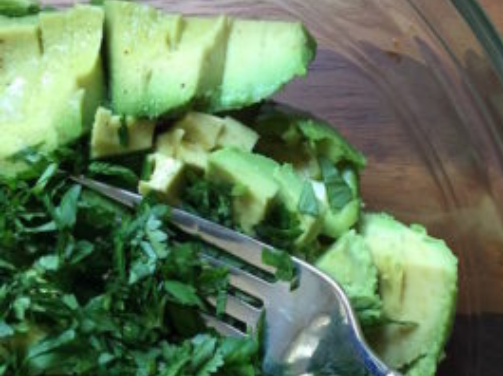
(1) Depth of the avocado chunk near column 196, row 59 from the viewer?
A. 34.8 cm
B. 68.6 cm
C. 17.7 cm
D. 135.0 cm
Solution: A
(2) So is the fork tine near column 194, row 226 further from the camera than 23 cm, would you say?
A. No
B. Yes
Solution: B
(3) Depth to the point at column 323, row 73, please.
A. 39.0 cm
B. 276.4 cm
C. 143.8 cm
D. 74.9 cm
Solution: A
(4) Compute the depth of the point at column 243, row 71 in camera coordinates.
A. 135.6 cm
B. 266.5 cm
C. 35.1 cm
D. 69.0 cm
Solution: C
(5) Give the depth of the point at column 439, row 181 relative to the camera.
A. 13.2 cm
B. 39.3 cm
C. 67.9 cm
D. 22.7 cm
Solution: B
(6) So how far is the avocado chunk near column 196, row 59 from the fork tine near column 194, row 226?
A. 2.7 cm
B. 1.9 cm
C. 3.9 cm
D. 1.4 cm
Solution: C
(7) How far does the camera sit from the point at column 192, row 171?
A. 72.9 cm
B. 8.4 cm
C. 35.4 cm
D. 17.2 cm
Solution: C
